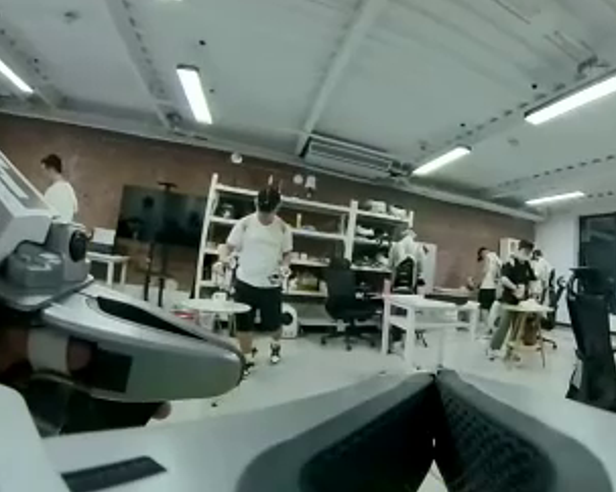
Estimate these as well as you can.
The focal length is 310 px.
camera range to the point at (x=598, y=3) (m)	1.00
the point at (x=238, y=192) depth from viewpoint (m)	4.33
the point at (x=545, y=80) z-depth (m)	1.93
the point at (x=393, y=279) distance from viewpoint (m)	3.65
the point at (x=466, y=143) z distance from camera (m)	3.38
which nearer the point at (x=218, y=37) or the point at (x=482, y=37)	point at (x=482, y=37)
